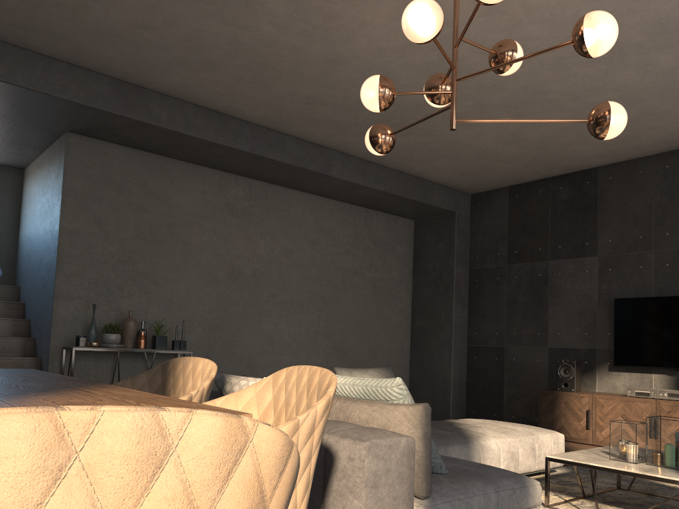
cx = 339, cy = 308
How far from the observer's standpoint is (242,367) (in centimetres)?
639

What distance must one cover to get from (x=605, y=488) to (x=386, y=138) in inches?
108

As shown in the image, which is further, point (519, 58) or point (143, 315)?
point (143, 315)

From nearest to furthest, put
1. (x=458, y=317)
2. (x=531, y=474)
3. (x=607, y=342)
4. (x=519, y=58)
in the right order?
(x=519, y=58)
(x=531, y=474)
(x=607, y=342)
(x=458, y=317)

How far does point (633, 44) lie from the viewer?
401 centimetres

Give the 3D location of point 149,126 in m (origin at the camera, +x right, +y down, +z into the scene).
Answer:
(-1.66, -1.58, 5.10)

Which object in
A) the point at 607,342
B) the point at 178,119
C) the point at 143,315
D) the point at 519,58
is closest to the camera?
the point at 519,58

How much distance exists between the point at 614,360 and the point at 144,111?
521cm

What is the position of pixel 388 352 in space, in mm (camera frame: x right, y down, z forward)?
(652, 591, 7838)

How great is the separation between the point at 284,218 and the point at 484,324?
114 inches

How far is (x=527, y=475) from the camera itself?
4.34 metres

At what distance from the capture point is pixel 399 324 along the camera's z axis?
7.99m

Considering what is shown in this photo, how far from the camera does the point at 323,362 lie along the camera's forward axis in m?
7.12

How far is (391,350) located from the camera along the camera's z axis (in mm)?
7878

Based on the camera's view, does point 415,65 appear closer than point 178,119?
Yes

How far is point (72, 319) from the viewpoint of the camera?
5.28m

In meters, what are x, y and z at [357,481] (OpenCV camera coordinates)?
(0.06, 0.59, 1.99)

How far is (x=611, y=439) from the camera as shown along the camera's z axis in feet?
11.0

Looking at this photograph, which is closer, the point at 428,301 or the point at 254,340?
the point at 254,340

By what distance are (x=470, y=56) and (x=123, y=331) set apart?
3.78 m

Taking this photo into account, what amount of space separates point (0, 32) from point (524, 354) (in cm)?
604

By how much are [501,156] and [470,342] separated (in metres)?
2.50

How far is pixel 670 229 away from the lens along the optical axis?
5.92 m
